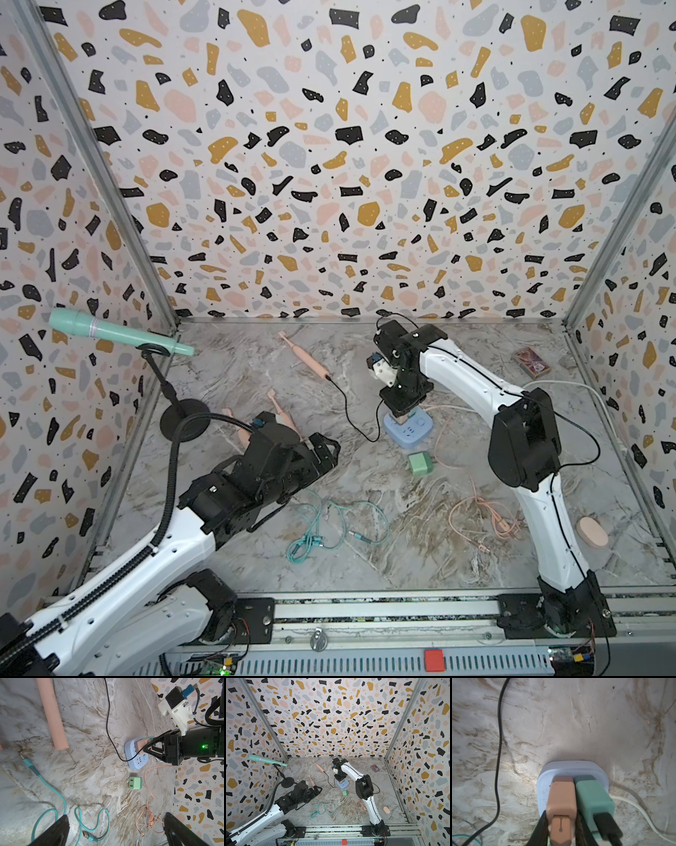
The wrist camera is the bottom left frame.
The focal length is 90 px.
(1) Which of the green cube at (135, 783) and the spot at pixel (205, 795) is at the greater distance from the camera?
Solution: The spot at pixel (205, 795).
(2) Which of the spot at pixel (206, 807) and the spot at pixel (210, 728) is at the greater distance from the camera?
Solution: The spot at pixel (206, 807).
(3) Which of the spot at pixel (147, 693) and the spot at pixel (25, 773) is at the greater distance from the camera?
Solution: The spot at pixel (147, 693).
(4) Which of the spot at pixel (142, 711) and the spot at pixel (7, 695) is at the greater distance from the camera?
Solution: The spot at pixel (142, 711).
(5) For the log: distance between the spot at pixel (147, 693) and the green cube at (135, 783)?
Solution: ~39.4 centimeters.
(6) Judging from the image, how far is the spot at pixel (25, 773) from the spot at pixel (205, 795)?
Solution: ~85.4 centimeters.
